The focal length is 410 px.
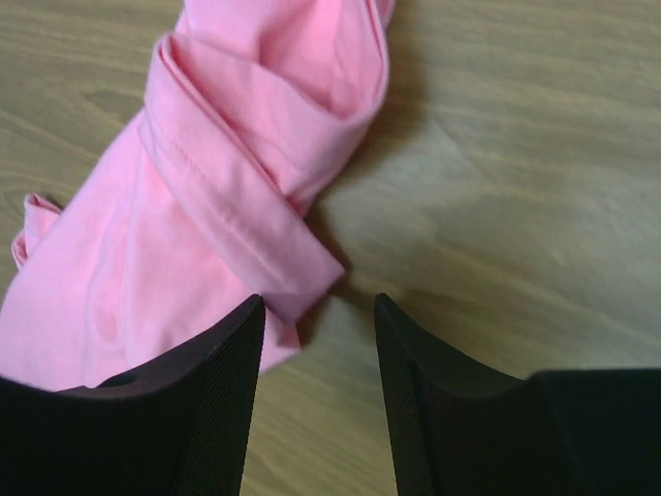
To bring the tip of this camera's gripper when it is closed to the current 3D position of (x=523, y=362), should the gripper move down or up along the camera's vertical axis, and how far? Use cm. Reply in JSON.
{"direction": "down", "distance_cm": 2.0}

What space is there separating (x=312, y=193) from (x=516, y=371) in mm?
98

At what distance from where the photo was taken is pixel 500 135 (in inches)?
5.30

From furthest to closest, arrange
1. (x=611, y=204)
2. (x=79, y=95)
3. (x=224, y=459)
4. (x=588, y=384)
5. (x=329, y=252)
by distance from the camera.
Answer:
1. (x=79, y=95)
2. (x=329, y=252)
3. (x=611, y=204)
4. (x=224, y=459)
5. (x=588, y=384)

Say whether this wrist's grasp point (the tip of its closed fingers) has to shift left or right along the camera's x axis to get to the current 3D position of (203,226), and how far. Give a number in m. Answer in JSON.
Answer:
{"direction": "left", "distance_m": 0.042}

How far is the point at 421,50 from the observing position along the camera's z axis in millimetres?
140

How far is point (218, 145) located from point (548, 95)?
0.363 feet

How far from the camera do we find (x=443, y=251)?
0.487 feet

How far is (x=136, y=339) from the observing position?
7.14 inches

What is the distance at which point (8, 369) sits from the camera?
259 millimetres

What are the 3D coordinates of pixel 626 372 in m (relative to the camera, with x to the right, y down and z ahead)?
(0.025, 0.010, 0.034)

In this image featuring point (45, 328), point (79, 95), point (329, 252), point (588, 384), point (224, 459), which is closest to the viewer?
point (588, 384)

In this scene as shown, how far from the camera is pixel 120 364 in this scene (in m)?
0.21

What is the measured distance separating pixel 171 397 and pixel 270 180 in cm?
9.5

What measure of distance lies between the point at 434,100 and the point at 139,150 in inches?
5.17

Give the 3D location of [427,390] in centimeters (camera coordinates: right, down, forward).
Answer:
(1.6, 2.3, 6.9)

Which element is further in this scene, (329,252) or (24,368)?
(24,368)

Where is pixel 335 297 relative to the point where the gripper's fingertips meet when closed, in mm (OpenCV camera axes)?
(6, 0, 20)

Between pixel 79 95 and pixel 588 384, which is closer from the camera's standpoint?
pixel 588 384

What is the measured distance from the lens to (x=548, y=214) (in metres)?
0.13

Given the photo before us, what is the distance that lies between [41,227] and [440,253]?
0.23 meters

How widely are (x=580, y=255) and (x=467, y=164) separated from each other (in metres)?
0.05

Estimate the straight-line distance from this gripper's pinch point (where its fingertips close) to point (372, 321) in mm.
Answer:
28

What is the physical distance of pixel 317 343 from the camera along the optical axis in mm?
176

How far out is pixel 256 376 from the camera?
5.24 inches

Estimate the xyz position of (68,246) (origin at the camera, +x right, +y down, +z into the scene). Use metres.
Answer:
(-0.140, -0.002, 0.215)

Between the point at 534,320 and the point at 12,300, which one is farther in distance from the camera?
the point at 12,300
